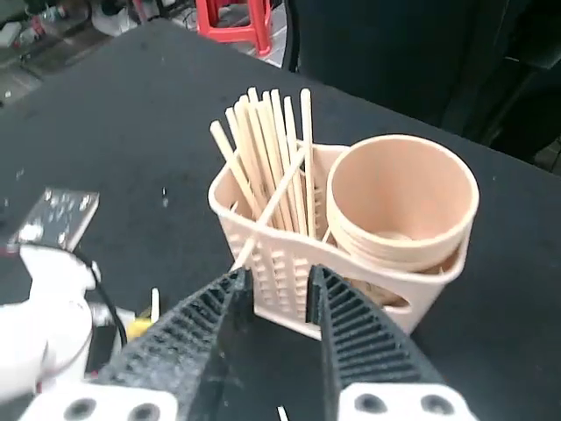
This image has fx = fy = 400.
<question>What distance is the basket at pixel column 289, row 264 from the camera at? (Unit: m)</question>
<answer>0.262 m</answer>
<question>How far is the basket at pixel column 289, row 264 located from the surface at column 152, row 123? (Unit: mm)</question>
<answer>304 mm</answer>
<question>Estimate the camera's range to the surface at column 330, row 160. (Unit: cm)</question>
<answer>28.6 cm</answer>
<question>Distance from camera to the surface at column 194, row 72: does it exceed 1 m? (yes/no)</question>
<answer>no</answer>
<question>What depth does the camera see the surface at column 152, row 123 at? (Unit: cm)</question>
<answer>48.2 cm</answer>
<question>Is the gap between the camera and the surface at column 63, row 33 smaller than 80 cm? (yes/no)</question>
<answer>no</answer>
